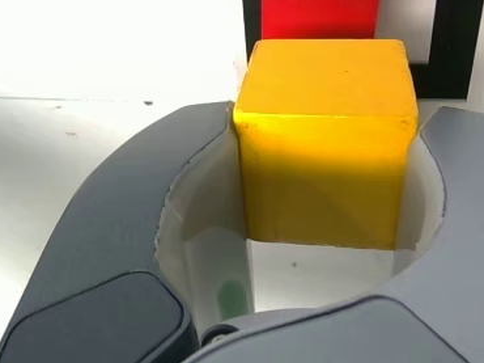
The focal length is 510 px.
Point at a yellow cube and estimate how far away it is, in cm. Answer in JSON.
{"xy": [328, 161], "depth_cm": 11.0}
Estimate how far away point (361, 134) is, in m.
0.105
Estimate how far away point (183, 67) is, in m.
0.242
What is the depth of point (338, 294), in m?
0.305
